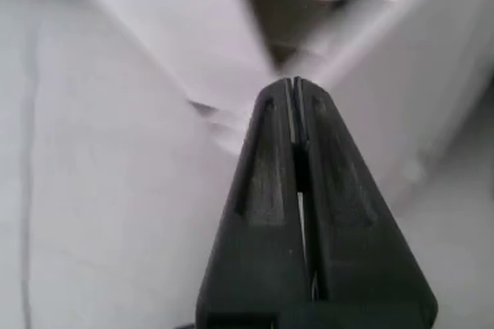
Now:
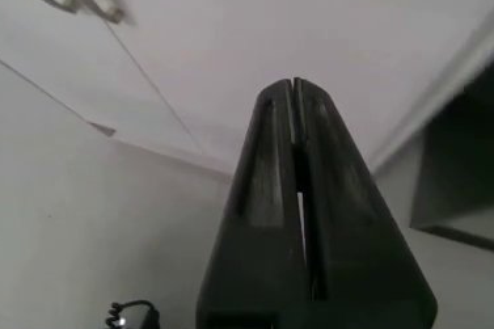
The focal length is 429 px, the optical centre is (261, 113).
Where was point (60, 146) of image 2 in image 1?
[164, 125]
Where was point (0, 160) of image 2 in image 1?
[114, 139]
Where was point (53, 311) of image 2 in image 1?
[158, 270]
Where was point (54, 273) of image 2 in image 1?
[159, 237]
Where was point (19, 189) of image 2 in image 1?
[129, 164]
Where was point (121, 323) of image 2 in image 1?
hidden
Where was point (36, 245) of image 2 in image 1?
[143, 213]
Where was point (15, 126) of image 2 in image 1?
[126, 109]
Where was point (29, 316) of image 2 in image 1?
[138, 274]
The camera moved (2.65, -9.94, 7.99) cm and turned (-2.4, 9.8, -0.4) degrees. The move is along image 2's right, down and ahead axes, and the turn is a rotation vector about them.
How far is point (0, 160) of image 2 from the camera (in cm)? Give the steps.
Same point in image 1: (114, 139)
Lens distortion: small
Without the rotation = (114, 139) rotated by (2.4, -9.8, 0.4) degrees = (26, 121)
Shift in y = 121 - 160 = -39 px
Pixels from centre = 121 - 113 = 8 px
Depth = (focal length · move down - pixels from centre · move ahead) / shift = (429 · (-9.94) - 8 · 7.99) / (-39) = (-4264.26 - 63.92) / (-39) = -4328.18 / (-39) = 111.0 cm
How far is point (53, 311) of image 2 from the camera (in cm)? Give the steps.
Same point in image 1: (158, 270)
Lens distortion: small
Without the rotation = (158, 270) rotated by (2.4, -9.8, 0.4) degrees = (77, 257)
Shift in y = 257 - 311 = -54 px
Pixels from centre = 257 - 113 = 144 px
Depth = (focal length · move down - pixels from centre · move ahead) / shift = (429 · (-9.94) - 144 · 7.99) / (-54) = (-4264.26 - 1150.56) / (-54) = -5414.82 / (-54) = 100.3 cm
